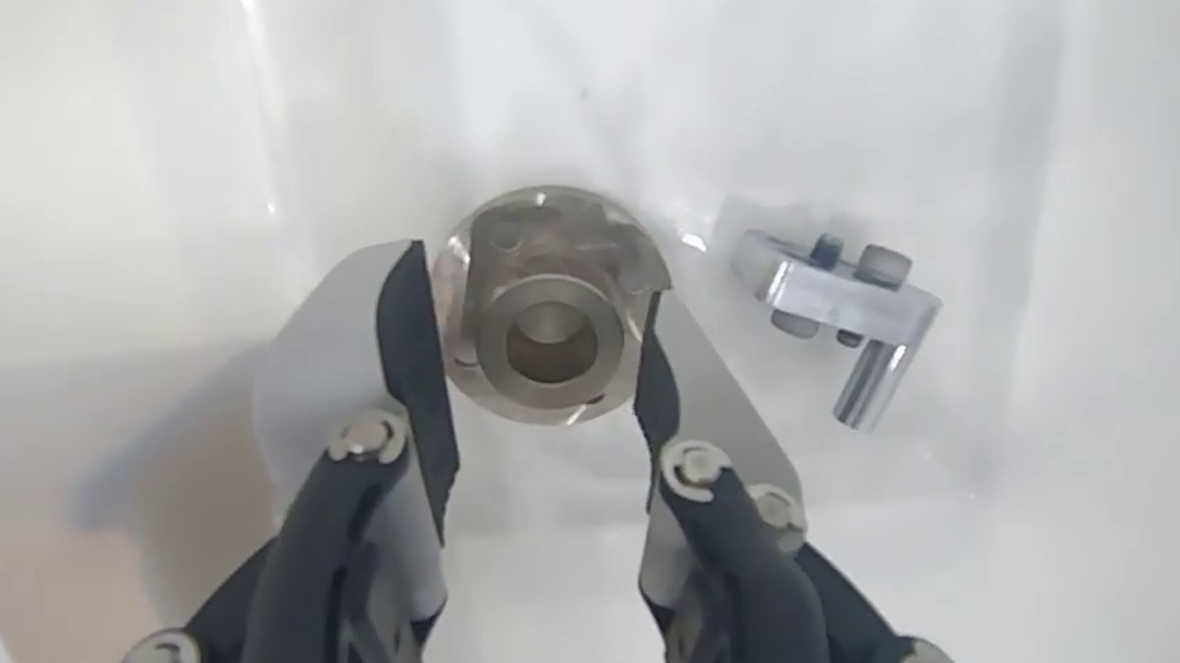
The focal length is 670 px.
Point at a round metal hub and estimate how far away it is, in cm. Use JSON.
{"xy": [550, 237], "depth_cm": 13.3}
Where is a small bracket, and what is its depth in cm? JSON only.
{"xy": [844, 307], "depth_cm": 12.6}
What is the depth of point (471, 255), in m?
0.130
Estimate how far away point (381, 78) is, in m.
0.138
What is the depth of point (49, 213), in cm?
8.3
